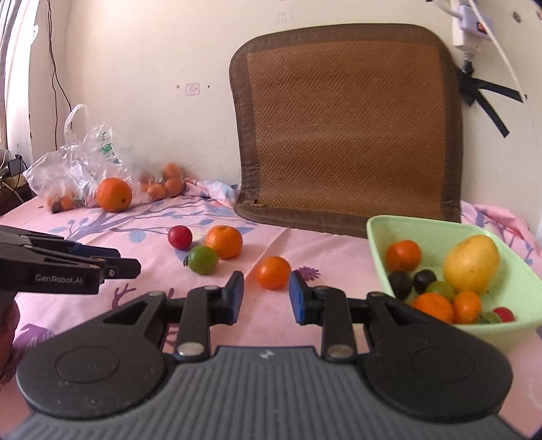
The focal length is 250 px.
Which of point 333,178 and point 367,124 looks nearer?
point 367,124

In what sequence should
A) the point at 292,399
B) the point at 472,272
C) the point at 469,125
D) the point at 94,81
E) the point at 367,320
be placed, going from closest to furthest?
the point at 292,399
the point at 367,320
the point at 472,272
the point at 469,125
the point at 94,81

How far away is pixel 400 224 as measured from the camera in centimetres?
25.1

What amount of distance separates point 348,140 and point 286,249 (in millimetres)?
206

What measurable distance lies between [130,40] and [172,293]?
2.008 feet

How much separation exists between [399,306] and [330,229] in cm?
27.9

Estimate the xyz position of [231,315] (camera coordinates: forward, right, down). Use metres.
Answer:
(0.093, -0.013, 0.039)

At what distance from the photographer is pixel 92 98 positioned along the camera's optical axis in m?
0.551

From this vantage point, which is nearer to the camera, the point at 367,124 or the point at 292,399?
the point at 292,399

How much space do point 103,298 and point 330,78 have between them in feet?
1.385

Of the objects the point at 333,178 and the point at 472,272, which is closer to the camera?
the point at 472,272

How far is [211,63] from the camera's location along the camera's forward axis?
0.417 m

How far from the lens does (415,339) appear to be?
54mm

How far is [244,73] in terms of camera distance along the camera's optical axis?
1.295ft

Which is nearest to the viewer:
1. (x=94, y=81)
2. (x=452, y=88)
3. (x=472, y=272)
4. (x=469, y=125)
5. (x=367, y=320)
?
(x=367, y=320)

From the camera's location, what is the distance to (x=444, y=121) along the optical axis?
0.299m

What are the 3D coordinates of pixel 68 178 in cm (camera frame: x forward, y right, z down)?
(42.9, -43.1, -8.3)

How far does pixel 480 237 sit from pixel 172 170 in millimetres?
531

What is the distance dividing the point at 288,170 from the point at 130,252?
0.949ft

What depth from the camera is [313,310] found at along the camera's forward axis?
9.4 centimetres

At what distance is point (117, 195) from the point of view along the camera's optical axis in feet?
1.285

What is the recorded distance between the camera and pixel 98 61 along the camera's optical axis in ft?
1.634

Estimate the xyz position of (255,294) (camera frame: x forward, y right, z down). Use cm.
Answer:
(22.0, -0.8, 7.0)
